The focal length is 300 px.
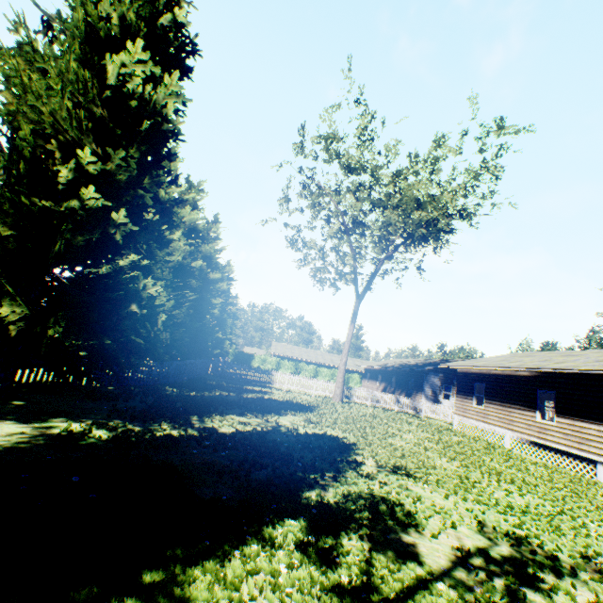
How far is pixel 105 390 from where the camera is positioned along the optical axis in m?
10.6

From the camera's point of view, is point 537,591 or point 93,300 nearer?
point 537,591

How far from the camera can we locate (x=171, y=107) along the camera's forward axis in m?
8.03

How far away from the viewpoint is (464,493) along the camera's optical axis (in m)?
7.26

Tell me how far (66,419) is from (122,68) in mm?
8557

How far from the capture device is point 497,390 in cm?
1873

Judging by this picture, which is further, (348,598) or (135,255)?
(135,255)

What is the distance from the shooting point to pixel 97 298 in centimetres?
759

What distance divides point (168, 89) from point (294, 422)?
1163cm

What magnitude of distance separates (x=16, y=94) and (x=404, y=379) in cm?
3668

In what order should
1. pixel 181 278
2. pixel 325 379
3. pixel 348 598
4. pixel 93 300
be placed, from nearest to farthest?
pixel 348 598 → pixel 93 300 → pixel 181 278 → pixel 325 379

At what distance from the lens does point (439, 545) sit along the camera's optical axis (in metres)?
4.64

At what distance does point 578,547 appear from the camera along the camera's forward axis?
5602 mm

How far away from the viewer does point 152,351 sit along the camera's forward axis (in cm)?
1312

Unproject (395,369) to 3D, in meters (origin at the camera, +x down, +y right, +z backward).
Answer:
(8.71, 11.95, -38.44)

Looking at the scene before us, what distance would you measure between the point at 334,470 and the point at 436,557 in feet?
9.92

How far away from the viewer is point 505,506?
22.6 ft

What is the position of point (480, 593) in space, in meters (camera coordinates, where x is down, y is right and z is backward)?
(3.59, 2.21, -3.71)

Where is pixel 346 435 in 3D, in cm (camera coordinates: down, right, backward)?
(496, 165, -1114)

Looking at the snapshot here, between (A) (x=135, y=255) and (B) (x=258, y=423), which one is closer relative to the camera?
(B) (x=258, y=423)

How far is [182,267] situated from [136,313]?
33.4ft

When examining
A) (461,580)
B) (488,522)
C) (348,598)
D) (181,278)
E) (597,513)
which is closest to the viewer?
(348,598)

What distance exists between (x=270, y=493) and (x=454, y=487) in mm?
5191
